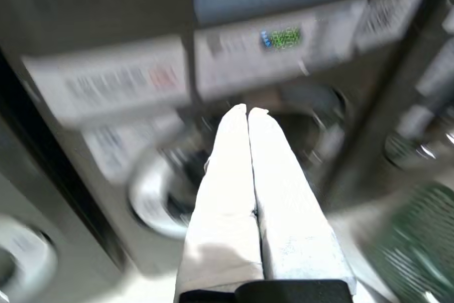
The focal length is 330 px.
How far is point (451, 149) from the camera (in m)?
1.15
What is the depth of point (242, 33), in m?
0.44
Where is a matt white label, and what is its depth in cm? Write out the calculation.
Position in the image: (103, 82)
Endpoints: (41, 92), (187, 72)
Apparent size = sqrt((187 - 41)**2 + (92 - 72)**2) = 147 px
Physical size ~ 19.1 cm
Depth = focal length * physical size / apparent size = 330 * 19.1 / 147 = 42.9 cm
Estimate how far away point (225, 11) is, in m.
0.41
